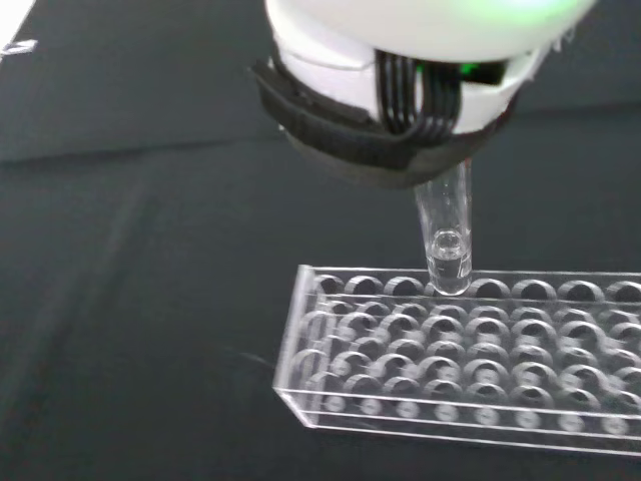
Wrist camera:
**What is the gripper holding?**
A clear test tube

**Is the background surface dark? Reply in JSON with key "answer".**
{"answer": "yes"}

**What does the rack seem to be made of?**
The rack seems to be made of clear plastic.

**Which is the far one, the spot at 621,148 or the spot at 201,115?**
The spot at 201,115

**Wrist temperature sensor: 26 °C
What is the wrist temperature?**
The wrist temperature is 26 °C.

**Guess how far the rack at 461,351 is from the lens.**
Approx. 401 millimeters

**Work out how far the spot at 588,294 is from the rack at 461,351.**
Approx. 91 millimeters

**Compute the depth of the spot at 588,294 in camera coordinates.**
Approx. 402 millimeters

